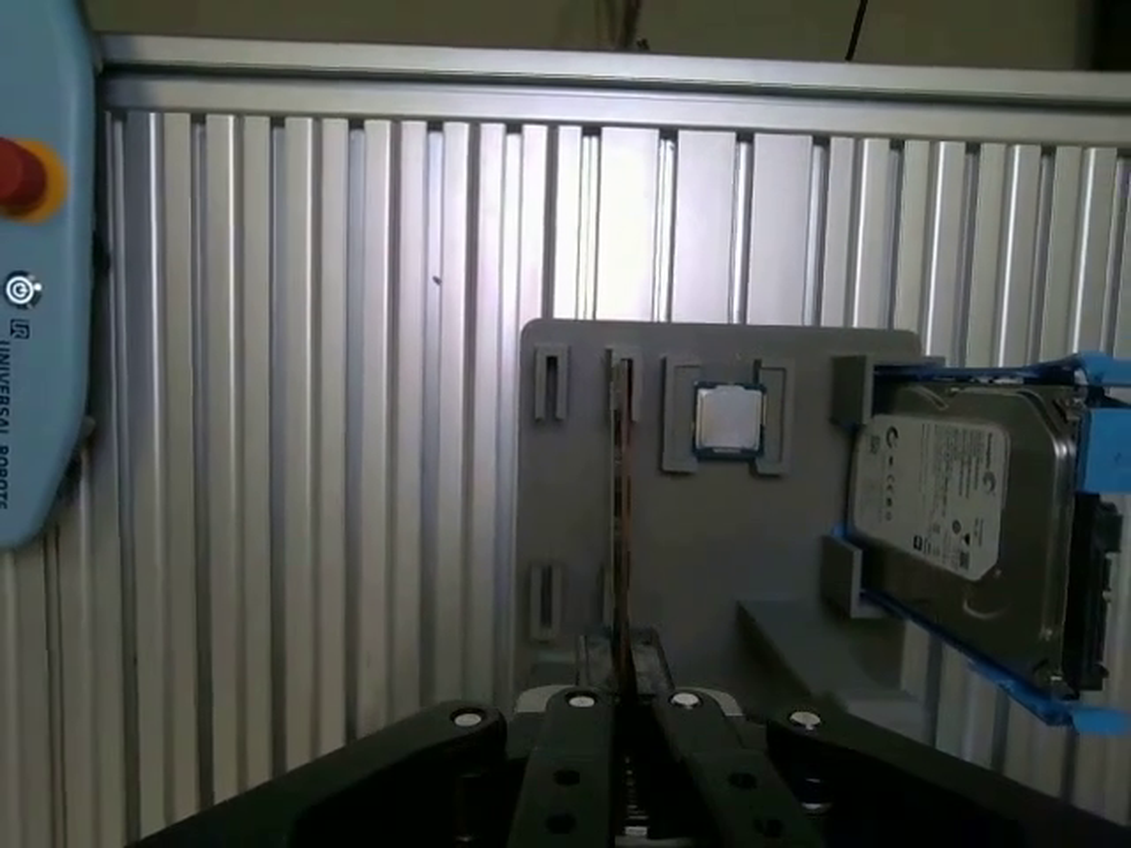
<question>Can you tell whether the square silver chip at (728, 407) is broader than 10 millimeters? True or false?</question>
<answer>True</answer>
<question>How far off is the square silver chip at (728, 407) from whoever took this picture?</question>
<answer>34.5 centimeters</answer>
